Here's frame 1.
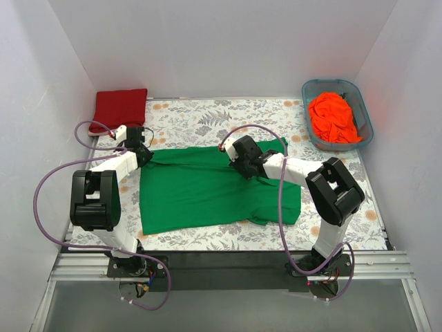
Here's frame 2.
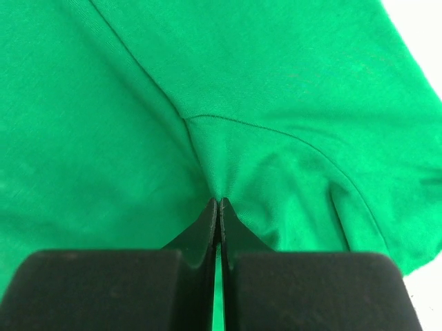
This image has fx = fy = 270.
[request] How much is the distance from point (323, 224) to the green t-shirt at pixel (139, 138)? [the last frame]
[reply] Approximately 12.8 cm
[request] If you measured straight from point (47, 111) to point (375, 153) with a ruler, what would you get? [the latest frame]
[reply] Approximately 18.8 cm
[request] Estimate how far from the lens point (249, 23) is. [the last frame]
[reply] Approximately 13.6 cm
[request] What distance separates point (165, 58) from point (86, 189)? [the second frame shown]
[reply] Approximately 8.1 cm
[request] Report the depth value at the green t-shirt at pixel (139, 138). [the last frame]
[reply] Approximately 14.6 cm
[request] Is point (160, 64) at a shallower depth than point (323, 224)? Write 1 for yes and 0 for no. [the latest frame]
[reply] 1
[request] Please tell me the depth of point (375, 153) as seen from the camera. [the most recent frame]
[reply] Approximately 17.0 cm
